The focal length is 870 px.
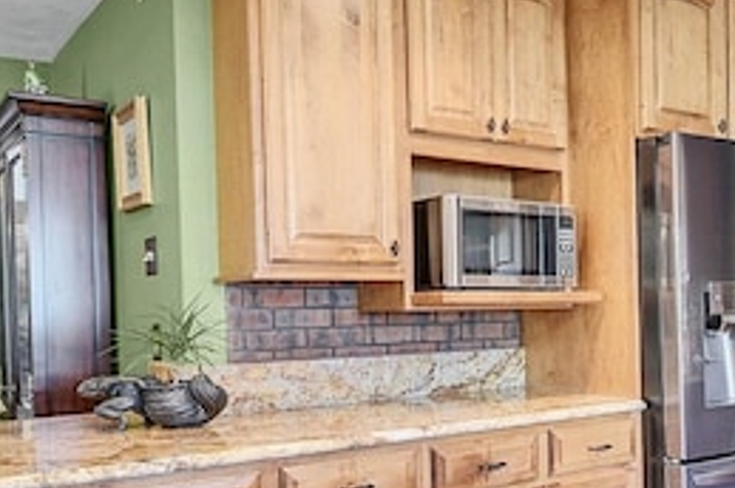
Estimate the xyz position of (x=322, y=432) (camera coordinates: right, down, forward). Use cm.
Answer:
(-11, 51, 241)

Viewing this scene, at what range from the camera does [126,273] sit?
11.6 ft

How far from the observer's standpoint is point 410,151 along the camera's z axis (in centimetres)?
294

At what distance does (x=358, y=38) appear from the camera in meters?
2.87

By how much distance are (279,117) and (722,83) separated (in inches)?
65.9

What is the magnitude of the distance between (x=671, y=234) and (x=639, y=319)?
0.32 m

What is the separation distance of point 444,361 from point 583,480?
2.60 ft

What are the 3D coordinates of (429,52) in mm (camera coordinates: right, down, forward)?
(223, -633, 2976)

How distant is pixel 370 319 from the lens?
126 inches

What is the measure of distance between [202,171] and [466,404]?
1129 millimetres

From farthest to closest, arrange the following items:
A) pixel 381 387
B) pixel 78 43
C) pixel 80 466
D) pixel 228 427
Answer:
pixel 78 43 > pixel 381 387 > pixel 228 427 > pixel 80 466

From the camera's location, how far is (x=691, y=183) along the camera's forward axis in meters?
2.80

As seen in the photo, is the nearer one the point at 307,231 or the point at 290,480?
the point at 290,480

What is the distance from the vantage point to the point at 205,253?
2.94 meters

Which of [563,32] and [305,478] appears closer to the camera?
[305,478]

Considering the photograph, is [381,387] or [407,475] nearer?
[407,475]

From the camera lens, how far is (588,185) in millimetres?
3129

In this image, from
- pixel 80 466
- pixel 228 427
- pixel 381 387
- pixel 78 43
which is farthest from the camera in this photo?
pixel 78 43

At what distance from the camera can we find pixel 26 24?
421 centimetres

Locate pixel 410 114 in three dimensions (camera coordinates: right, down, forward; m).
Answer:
(0.16, -0.42, 2.94)

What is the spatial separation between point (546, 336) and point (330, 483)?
132 cm

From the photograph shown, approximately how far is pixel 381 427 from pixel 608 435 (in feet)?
2.68

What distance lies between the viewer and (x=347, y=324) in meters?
3.16
